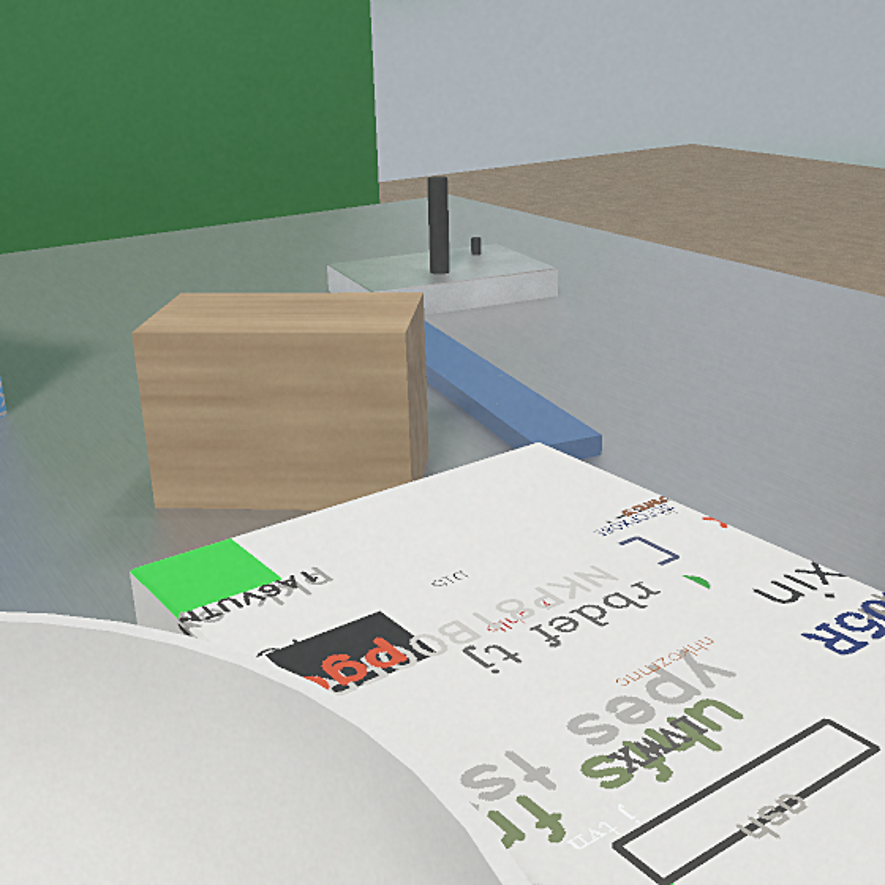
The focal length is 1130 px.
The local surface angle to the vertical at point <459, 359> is 90 degrees.
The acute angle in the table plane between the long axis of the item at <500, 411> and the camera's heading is 22 degrees.
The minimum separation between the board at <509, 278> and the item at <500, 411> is 2.2 cm.
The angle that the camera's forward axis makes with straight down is 68 degrees.
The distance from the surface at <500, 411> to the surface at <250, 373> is 9.3 cm.
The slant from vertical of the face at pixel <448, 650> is 90 degrees.
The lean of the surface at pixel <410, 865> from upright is 11 degrees.
